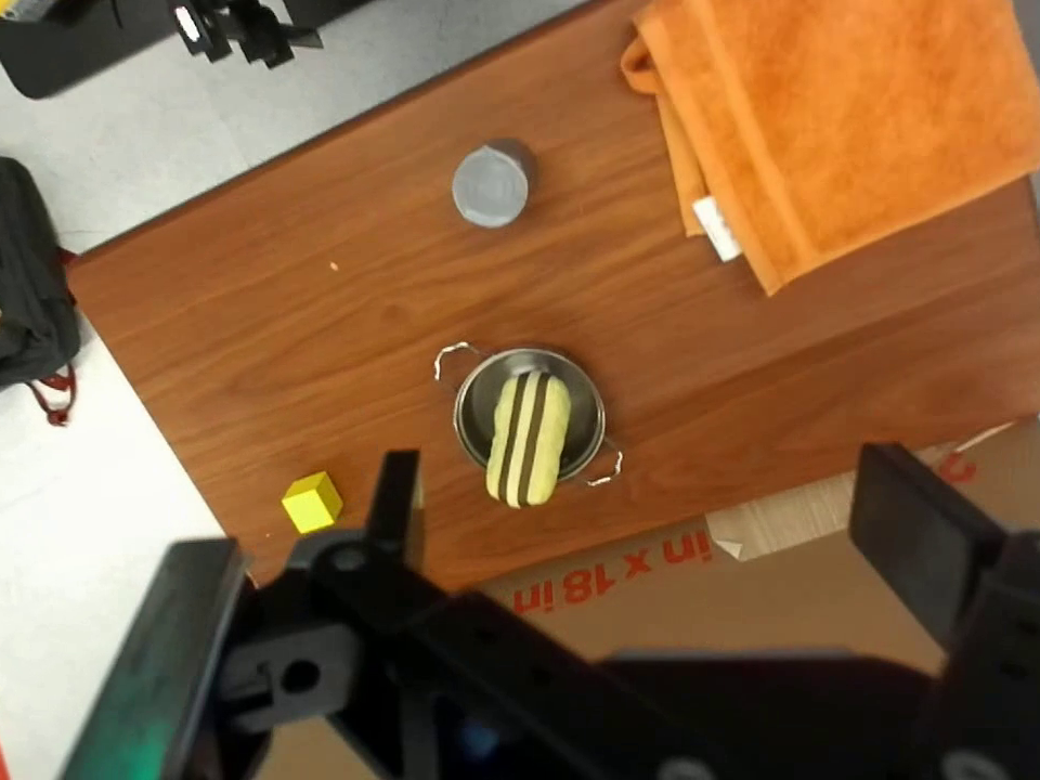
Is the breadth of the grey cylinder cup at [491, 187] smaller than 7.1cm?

Yes.

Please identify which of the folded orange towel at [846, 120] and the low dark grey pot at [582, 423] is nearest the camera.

Should be the folded orange towel.

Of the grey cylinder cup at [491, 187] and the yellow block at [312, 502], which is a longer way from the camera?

Looks like the yellow block.

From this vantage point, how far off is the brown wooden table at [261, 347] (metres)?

Looks like 0.56m.

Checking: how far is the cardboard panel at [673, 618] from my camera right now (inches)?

Depth: 20in.

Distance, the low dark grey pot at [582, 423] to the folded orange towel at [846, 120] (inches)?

About 9in apart.

